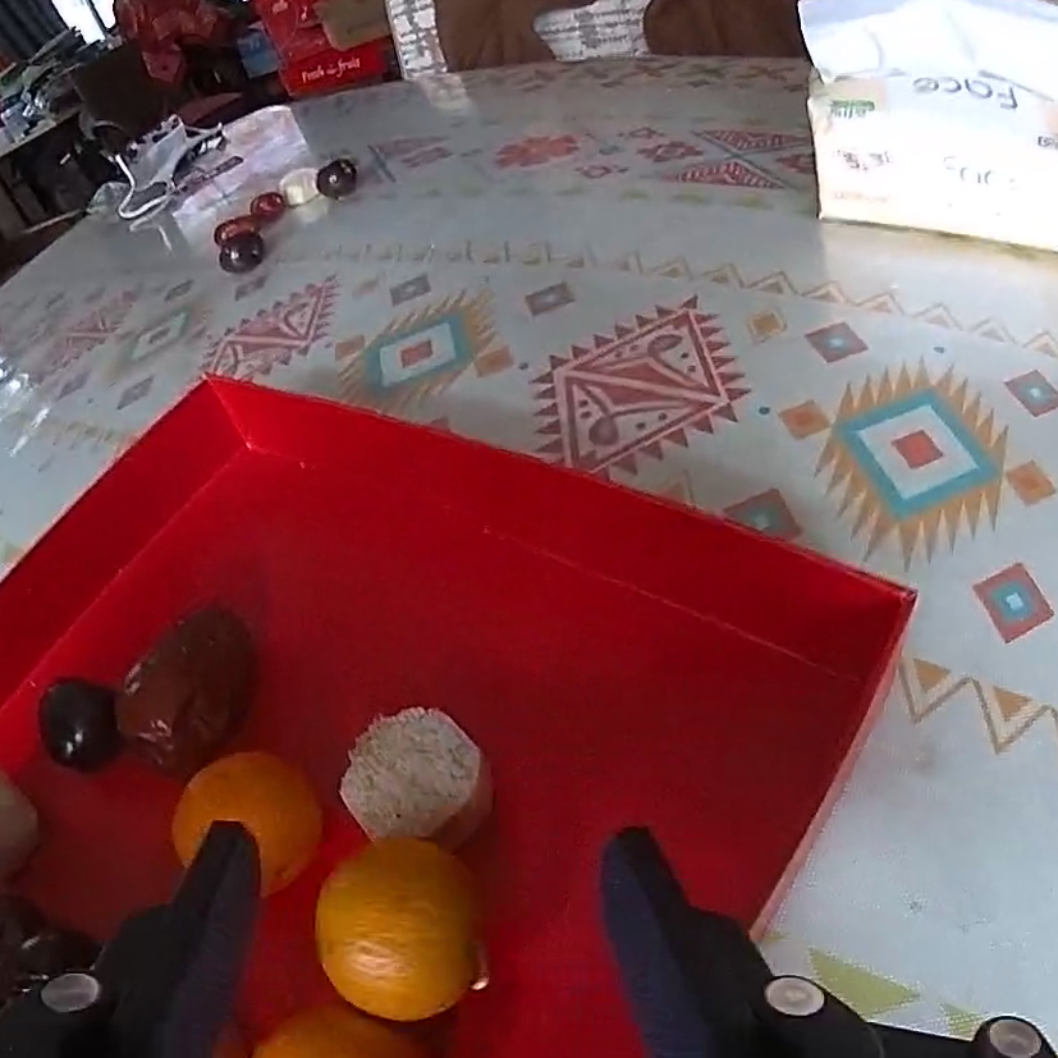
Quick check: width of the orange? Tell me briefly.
Around 30 millimetres, I'd say.
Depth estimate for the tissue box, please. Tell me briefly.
That's 201 millimetres.
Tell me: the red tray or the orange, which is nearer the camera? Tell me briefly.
The orange is in front.
